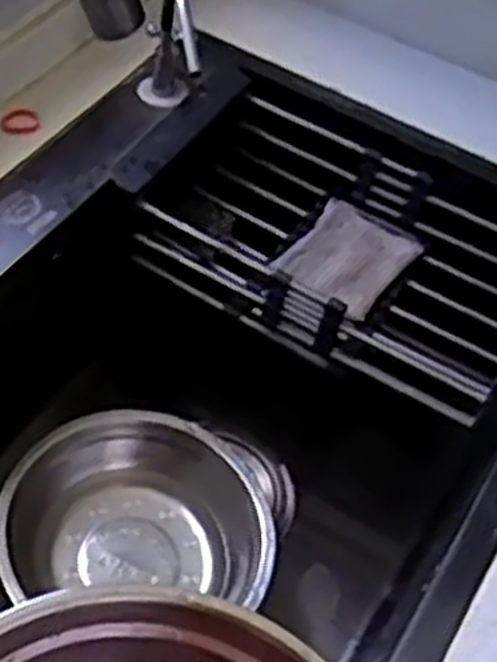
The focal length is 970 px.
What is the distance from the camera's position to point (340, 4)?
1.001 m

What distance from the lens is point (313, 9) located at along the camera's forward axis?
3.324 feet

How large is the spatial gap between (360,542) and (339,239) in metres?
0.322

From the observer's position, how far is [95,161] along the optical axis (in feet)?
2.650

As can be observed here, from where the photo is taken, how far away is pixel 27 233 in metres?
0.723

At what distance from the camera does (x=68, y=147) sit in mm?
809

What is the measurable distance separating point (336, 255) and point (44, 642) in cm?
48.2

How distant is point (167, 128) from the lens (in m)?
0.843

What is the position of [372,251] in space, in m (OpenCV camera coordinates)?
(0.107, -0.071, 0.877)

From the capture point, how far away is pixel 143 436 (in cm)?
81.6

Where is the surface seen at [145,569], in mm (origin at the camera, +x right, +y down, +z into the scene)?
(-85, 194, 792)

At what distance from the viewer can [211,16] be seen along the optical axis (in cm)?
104.2

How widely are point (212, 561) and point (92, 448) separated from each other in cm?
13.5

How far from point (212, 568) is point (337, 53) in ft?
1.753

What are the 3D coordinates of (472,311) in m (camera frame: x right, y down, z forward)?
(0.191, -0.018, 0.875)

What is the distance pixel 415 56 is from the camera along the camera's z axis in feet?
3.232
